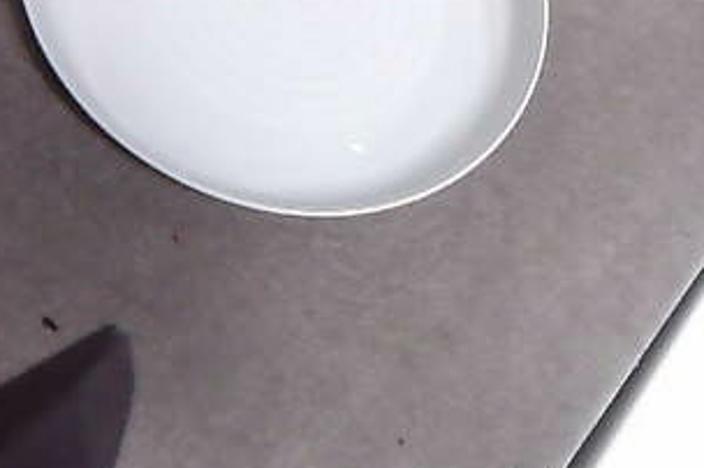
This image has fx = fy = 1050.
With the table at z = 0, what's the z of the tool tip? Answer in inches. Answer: The fingertips are 8.9 inches off the table.
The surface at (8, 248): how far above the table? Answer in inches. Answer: Relative to the table, the height of the surface at (8, 248) is 0.0 inches.
